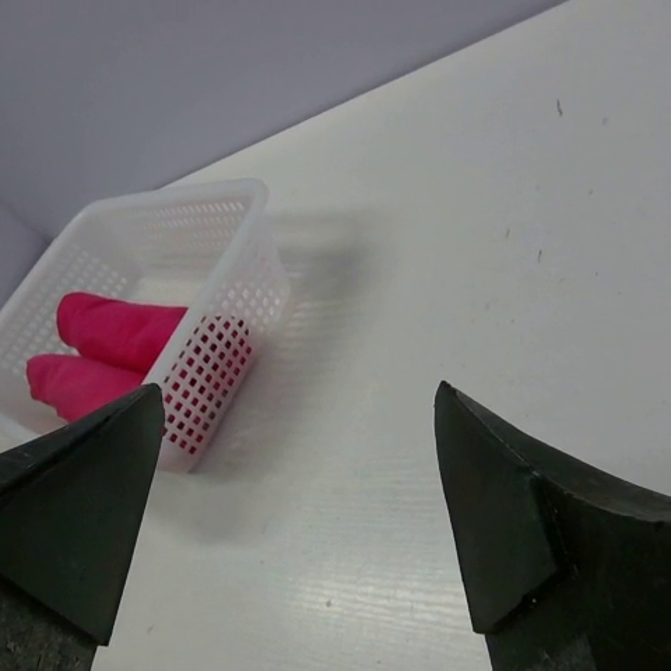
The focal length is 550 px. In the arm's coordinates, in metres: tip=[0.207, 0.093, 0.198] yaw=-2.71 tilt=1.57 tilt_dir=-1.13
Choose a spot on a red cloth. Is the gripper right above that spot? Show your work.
Red cloth: pixel (113, 332)
Where the gripper would land: (523, 580)
Error right in the image ≈ -0.297 m
Error up in the image ≈ 0.239 m
Image right, in the arm's axes = (cos(yaw), sin(yaw)) = (cos(-2.71), sin(-2.71)) = (-0.908, -0.418)
Image up, in the arm's axes = (-sin(yaw), cos(yaw)) = (0.418, -0.908)
Move = error right × image right + error up × image up = -0.297 × (-0.908, -0.418) + 0.239 × (0.418, -0.908) = (0.370, -0.093) m
Goal = tip + move = (0.207, 0.093) + (0.370, -0.093) = (0.577, 0.000) m
Distance to move = √(0.370² + (-0.093)²) = 0.382 m
Lined up (within 0.02 m)? 0.382 ≥ 0.02, so no
